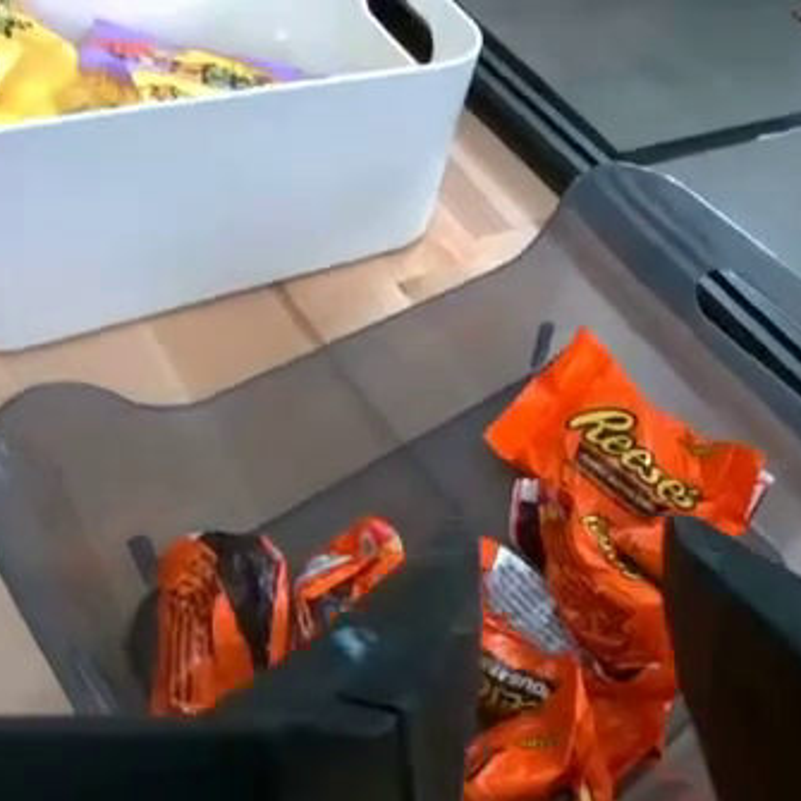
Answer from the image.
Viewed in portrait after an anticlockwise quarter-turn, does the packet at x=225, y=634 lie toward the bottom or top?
bottom
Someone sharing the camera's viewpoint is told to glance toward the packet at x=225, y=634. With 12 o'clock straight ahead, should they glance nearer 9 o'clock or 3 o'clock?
9 o'clock
